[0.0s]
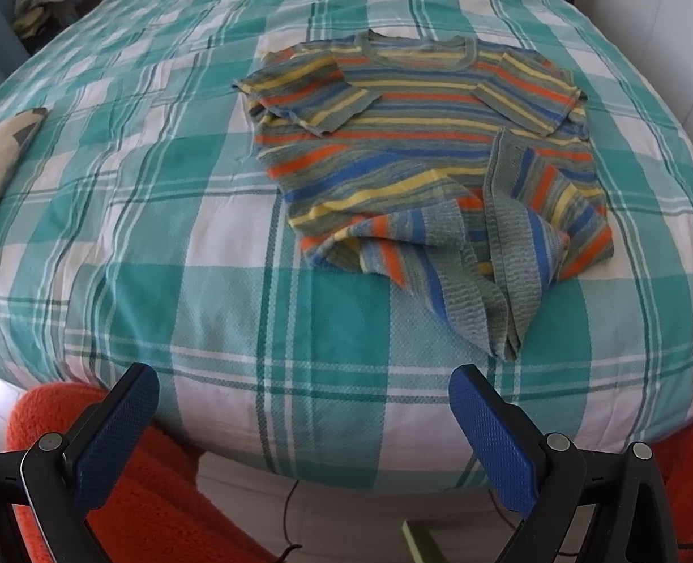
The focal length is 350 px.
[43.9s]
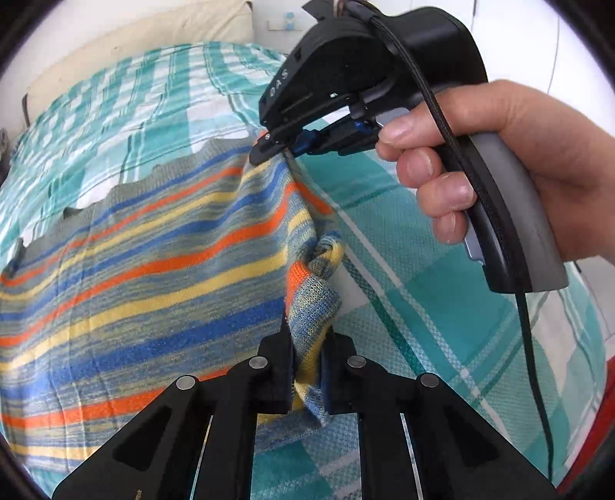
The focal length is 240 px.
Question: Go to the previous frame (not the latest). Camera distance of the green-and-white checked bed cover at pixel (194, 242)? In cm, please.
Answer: 28.8

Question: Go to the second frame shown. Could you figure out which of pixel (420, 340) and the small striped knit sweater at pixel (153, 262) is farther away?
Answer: small striped knit sweater at pixel (153, 262)

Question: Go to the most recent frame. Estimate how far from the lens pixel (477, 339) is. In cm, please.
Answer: 11.9

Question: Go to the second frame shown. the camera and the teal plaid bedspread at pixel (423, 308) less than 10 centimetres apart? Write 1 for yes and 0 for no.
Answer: 0

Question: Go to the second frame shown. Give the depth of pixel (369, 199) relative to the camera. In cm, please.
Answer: 19.0

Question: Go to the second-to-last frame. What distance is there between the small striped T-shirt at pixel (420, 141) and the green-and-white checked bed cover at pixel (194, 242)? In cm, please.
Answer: 23.8

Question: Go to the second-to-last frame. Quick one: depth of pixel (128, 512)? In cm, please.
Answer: 15.0

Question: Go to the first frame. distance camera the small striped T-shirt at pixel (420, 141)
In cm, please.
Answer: 32.3

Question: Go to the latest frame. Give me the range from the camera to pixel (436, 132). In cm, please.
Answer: 7.8

